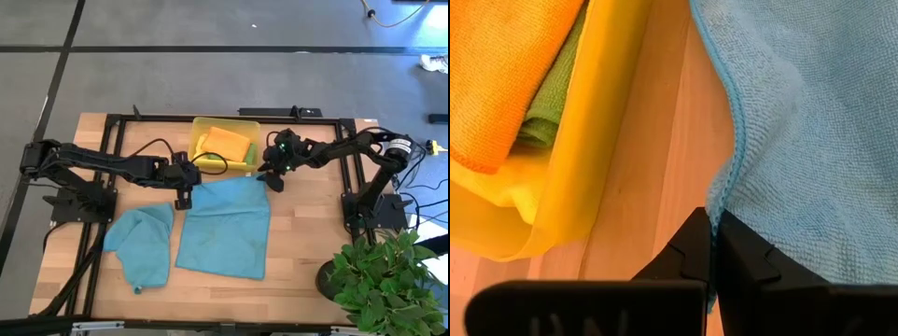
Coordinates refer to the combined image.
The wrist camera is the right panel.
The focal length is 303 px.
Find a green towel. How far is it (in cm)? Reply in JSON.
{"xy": [555, 110], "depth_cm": 17.7}
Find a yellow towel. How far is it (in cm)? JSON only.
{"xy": [508, 179], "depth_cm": 19.6}
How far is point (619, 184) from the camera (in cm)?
21.1
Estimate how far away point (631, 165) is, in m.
0.211
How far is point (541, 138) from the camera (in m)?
0.190
